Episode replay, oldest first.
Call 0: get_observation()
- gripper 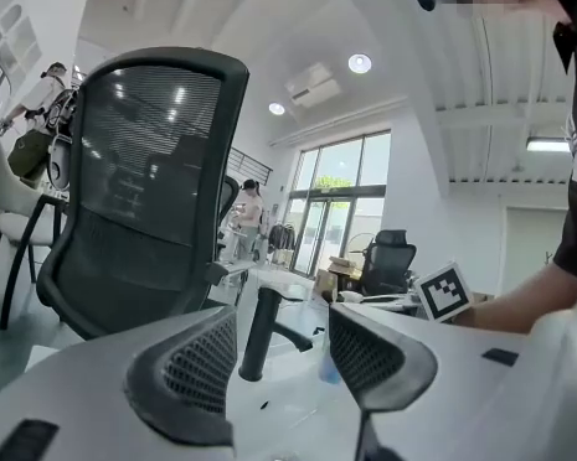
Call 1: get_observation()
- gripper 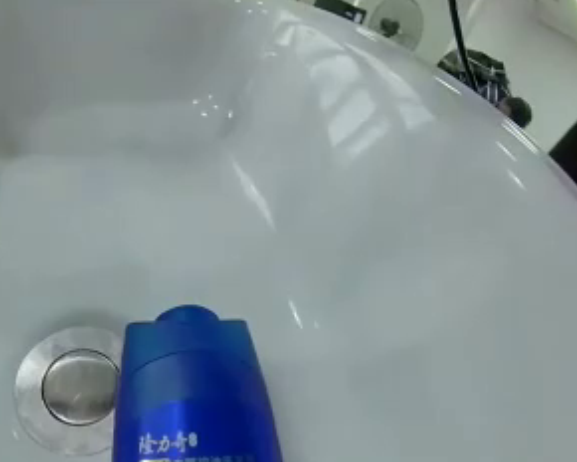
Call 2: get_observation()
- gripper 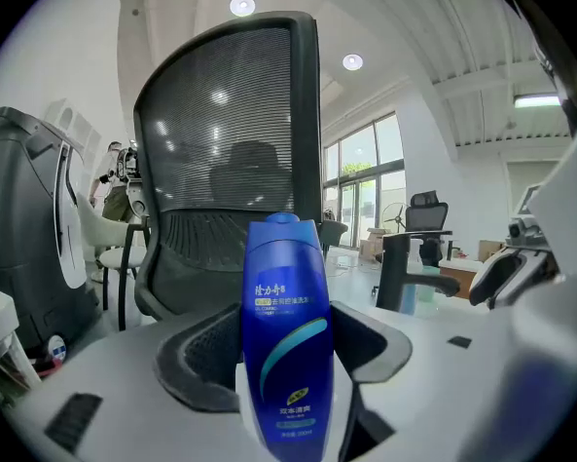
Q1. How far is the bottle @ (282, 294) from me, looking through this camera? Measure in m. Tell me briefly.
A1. Its depth is about 0.07 m.

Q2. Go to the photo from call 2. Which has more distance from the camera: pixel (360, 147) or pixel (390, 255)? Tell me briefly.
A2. Pixel (360, 147).

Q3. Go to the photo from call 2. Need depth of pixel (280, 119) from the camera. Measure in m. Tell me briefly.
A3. About 0.17 m.

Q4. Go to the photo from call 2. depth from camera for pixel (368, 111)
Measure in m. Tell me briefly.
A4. 3.51 m, roughly.

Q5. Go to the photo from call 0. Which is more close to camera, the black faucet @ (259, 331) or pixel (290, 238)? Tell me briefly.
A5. Pretty sure it's the black faucet @ (259, 331).

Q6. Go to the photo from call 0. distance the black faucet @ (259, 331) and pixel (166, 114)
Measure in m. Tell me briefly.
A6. Around 0.39 m.

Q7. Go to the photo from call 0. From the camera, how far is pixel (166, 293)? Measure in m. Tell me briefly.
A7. The camera is 0.31 m from pixel (166, 293).

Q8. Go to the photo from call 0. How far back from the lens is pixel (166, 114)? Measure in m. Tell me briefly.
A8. It's 0.24 m away.

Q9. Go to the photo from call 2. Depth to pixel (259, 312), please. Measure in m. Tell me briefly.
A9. Close to 0.07 m.

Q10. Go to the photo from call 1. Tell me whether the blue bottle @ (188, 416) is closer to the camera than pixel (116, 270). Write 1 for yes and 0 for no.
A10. 1

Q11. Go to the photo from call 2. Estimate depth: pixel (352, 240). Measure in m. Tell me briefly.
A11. Depth: 4.69 m.

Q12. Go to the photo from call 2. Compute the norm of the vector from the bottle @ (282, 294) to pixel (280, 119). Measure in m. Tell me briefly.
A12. It's about 0.21 m.

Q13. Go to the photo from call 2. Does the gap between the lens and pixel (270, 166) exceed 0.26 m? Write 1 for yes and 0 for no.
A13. 0

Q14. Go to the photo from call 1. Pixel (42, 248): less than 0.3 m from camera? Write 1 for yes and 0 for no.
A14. 1

